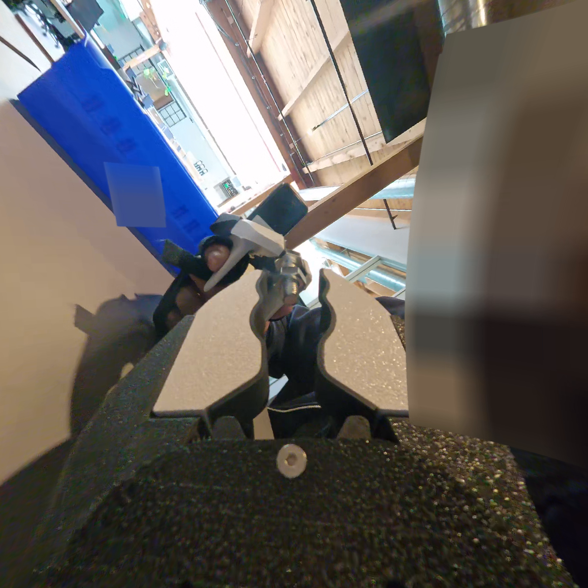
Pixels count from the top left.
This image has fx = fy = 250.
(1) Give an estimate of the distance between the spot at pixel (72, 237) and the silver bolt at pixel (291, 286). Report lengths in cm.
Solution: ~19.5 cm
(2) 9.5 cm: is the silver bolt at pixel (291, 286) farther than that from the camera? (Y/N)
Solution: Y.
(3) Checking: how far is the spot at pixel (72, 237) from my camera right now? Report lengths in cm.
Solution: 20.3 cm.
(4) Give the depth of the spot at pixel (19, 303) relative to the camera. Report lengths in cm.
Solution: I'd say 12.8 cm.
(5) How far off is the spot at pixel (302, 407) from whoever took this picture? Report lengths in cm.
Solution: About 35.5 cm from the camera.
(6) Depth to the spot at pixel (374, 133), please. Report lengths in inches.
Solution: Its depth is about 146.9 in.
